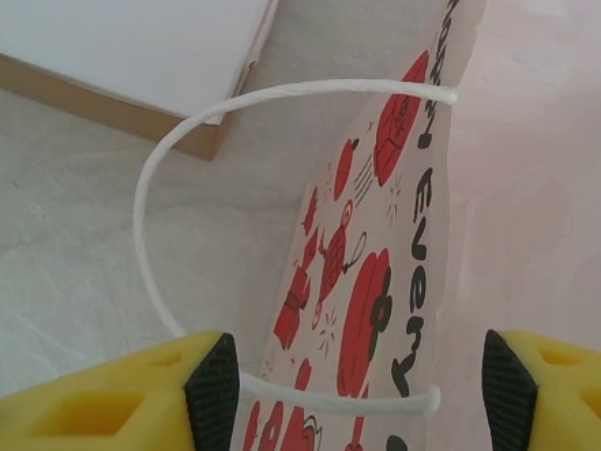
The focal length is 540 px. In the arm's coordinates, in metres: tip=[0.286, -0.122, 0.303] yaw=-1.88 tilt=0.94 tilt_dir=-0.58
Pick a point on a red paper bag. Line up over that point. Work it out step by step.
Red paper bag: at (582, 169)
Going straight down, the gripper lands at: (203, 395)
Gap right in the image: about 0.156 m
Gap up in the image: about 0.098 m
Image right, in the arm's axes = (cos(yaw), sin(yaw)) = (cos(-1.88), sin(-1.88)) = (-0.304, -0.953)
Image up, in the arm's axes = (-sin(yaw), cos(yaw)) = (0.953, -0.304)
Move = gap right * image right + gap up * image up = 0.156 * (-0.304, -0.953) + 0.098 * (0.953, -0.304) = (0.046, -0.178) m
Goal = tip + move = (0.286, -0.122) + (0.046, -0.178) = (0.332, -0.300) m
Length of the move = sqrt(0.046^2 + (-0.178)^2) = 0.184 m
Lined up to begin with (within 0.02 m)? 0.184 >= 0.02, so no
